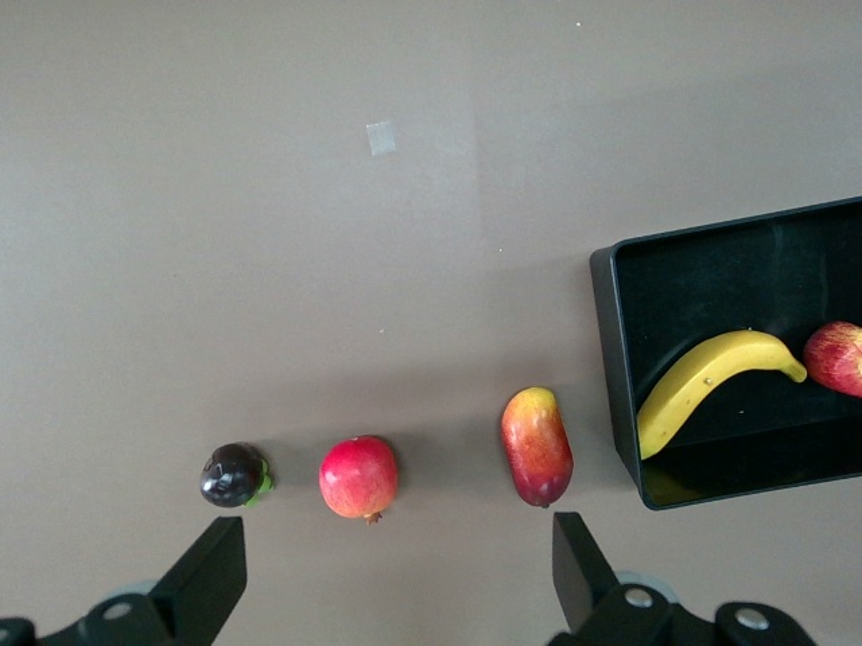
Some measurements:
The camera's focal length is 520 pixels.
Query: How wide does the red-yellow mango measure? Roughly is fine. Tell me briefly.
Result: I'd put it at 0.06m.
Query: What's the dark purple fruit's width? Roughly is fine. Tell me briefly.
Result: Somewhere near 0.07m.
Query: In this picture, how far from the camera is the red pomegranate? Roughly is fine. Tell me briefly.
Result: I'd estimate 0.50m.
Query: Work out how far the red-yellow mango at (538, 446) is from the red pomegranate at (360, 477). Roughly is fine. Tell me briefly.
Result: Looks like 0.17m.
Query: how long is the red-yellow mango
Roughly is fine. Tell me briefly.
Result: I'd put the red-yellow mango at 0.12m.
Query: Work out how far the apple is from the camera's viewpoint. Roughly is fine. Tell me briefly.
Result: It's roughly 0.48m from the lens.
